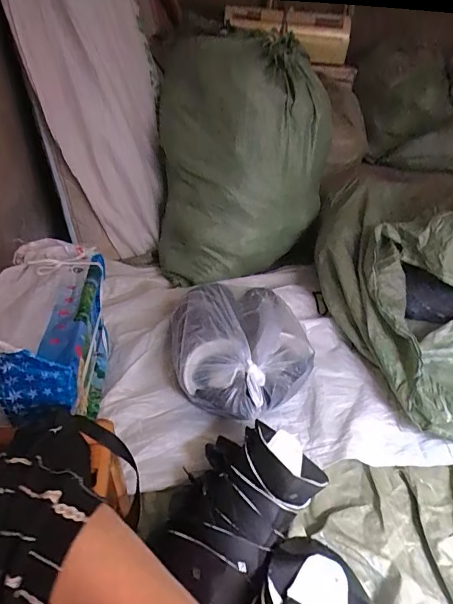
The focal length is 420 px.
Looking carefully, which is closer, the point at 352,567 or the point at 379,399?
the point at 352,567

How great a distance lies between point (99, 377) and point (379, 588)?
759mm

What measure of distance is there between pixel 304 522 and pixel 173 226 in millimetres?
952

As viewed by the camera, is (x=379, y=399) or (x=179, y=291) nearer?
(x=379, y=399)

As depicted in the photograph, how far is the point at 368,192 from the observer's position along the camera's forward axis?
5.073ft

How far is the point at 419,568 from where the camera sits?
0.779 m

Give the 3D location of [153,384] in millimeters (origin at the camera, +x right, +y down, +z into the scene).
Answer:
(-191, 217, 1098)

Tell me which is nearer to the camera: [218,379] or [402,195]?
[218,379]

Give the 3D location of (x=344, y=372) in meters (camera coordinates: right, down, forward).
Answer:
(0.339, 0.203, 1.193)

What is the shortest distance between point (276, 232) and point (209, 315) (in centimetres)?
48.9

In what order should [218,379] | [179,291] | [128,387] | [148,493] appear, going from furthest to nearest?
[179,291], [128,387], [218,379], [148,493]

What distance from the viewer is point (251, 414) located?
0.921m

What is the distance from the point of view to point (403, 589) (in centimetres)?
71.7

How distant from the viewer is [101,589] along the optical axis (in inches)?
9.19

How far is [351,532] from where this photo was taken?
0.803 meters

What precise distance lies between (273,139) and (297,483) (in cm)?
98.1

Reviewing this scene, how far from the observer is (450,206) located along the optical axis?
1.304 m

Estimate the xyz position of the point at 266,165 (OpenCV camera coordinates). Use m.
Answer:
(0.125, -0.427, 1.310)

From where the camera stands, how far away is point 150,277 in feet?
4.754

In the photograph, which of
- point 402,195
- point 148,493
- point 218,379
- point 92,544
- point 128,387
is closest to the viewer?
point 92,544

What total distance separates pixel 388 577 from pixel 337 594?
13.6 cm

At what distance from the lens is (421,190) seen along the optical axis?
63.54 inches

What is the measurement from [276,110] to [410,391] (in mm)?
870
